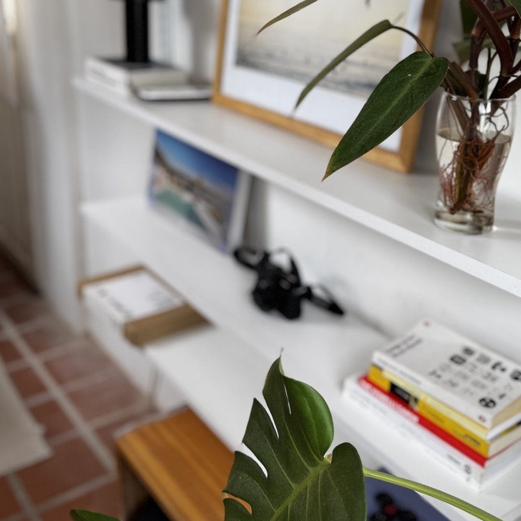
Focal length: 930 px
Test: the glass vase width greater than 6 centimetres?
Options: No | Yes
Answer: Yes
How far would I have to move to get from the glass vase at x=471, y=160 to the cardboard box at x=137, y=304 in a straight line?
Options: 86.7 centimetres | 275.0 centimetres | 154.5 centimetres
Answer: 86.7 centimetres
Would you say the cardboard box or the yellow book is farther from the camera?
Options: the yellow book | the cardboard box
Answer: the cardboard box
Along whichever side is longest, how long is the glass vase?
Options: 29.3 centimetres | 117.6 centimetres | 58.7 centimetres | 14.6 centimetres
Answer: 14.6 centimetres
